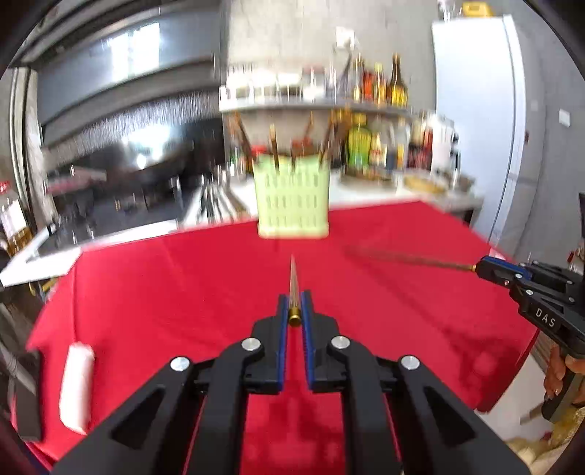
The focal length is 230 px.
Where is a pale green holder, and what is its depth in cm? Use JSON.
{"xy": [293, 198], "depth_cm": 40.3}
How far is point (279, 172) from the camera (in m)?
0.375
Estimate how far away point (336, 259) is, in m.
0.366
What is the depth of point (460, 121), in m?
0.740
